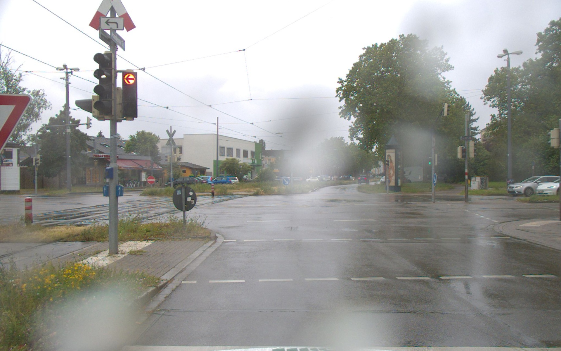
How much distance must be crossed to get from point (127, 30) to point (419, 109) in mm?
48083

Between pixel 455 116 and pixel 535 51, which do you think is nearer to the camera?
pixel 535 51

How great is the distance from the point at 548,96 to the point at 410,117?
12.6 metres

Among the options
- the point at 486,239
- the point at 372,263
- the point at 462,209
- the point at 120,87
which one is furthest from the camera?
the point at 462,209

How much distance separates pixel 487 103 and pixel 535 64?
4.65 metres

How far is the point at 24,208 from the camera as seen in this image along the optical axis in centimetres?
1350

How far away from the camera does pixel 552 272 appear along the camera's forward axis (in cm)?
756

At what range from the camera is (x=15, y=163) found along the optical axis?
40800 mm

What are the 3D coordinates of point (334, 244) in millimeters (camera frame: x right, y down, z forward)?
(1077, 1483, 10297)

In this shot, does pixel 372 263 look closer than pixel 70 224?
Yes

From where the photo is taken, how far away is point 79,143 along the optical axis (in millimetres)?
50494

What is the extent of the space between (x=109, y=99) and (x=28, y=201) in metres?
6.80

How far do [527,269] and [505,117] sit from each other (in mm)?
40195

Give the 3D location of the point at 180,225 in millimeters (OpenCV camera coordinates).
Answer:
(-2481, 1198, 11182)

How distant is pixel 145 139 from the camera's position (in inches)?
2739

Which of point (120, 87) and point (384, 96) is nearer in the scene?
point (120, 87)

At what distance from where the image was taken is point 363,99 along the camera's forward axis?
5077cm

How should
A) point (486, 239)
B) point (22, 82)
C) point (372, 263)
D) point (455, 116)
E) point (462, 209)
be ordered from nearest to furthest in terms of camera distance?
point (372, 263)
point (486, 239)
point (462, 209)
point (22, 82)
point (455, 116)

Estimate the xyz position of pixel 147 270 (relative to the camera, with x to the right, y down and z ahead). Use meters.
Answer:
(-1.91, 1.29, 6.54)

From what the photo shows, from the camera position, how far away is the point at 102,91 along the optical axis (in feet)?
28.0

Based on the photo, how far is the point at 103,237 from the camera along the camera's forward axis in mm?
10853

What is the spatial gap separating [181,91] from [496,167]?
66.9 m

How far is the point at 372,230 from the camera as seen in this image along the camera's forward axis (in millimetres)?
12816
